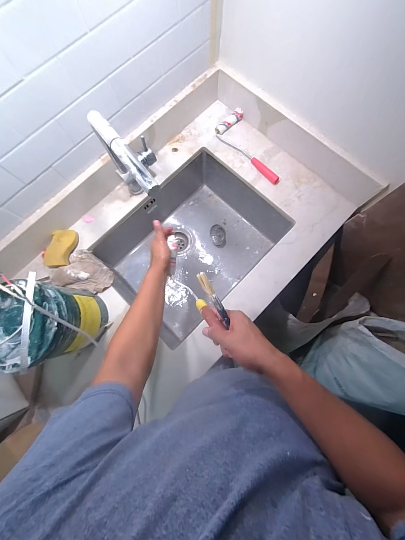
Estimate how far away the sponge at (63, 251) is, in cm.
64.0
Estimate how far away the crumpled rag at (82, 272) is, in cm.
63.7
